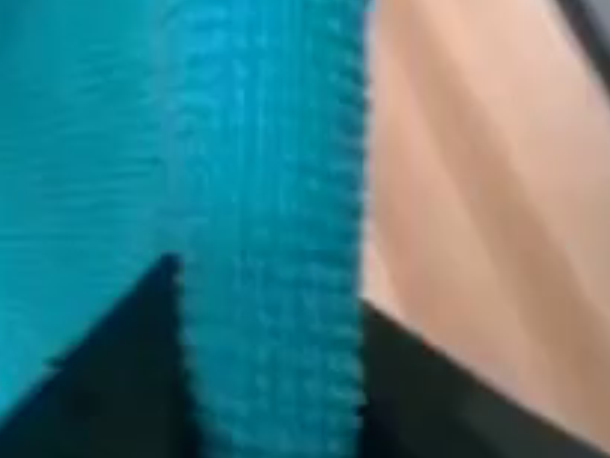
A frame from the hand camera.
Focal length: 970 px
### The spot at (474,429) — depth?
Maybe 0.070 m.

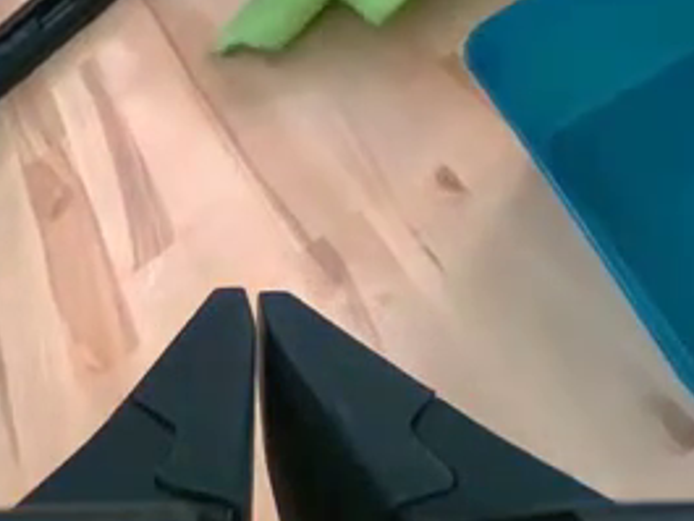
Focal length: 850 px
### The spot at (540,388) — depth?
Maybe 0.337 m.

